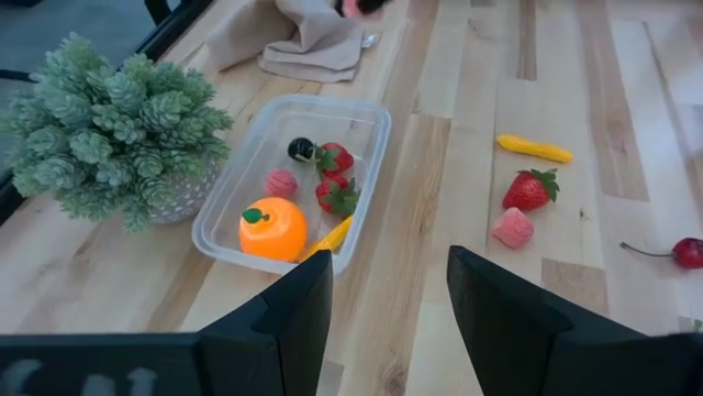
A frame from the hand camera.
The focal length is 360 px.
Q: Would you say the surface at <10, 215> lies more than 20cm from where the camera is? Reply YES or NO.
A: YES
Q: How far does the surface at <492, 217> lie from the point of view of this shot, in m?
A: Roughly 0.308m.
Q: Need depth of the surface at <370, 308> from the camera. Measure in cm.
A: It's about 27.1cm away.
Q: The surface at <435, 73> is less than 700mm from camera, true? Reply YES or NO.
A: YES
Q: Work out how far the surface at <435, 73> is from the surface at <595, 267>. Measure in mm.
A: Straight line: 271mm.
